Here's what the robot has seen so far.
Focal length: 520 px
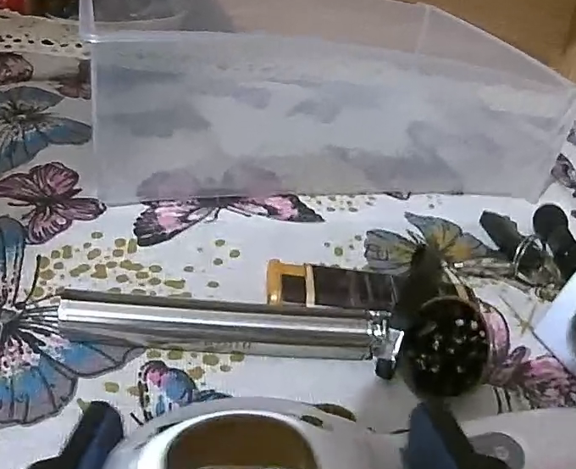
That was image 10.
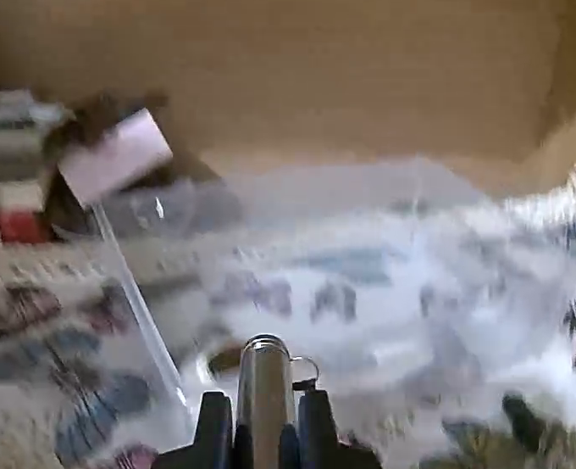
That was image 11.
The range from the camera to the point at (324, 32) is 41.0 cm.
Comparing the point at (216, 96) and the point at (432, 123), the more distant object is the point at (432, 123).
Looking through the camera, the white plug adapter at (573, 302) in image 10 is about 17.1 cm away.
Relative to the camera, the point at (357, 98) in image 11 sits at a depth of 45.2 cm.
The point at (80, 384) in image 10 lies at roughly 13.4 cm from the camera.
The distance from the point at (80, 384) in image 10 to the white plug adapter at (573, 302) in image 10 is 16.9 cm.
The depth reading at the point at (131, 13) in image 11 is 34.6 cm.
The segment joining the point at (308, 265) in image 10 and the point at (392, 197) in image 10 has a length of 8.9 cm.
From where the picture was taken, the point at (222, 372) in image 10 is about 14.9 cm away.
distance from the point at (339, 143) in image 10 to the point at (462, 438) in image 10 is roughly 15.5 cm
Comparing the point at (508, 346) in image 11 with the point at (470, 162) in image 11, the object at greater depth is the point at (470, 162) in image 11.
